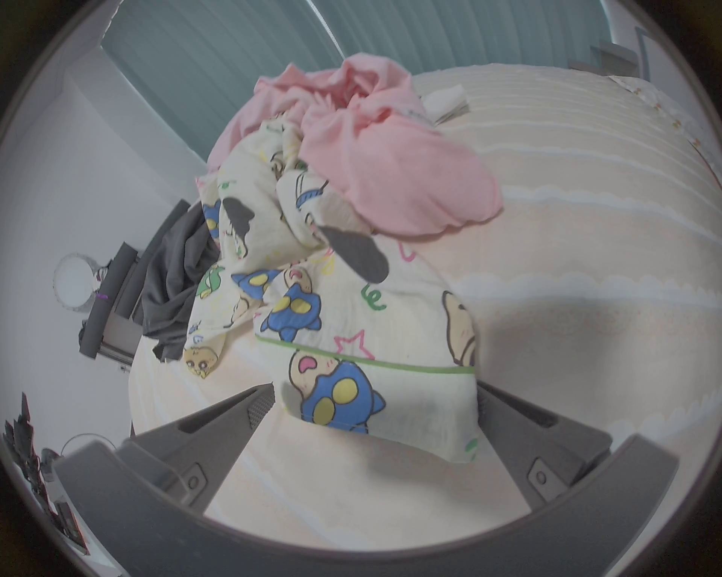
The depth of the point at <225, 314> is 14.9 centimeters.
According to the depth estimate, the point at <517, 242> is 9.1 centimeters from the camera.
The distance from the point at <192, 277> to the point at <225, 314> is 9.4 centimeters.
